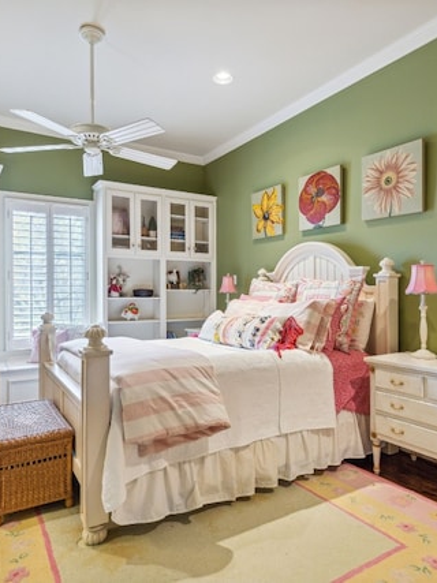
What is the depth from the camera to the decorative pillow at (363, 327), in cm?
307.0
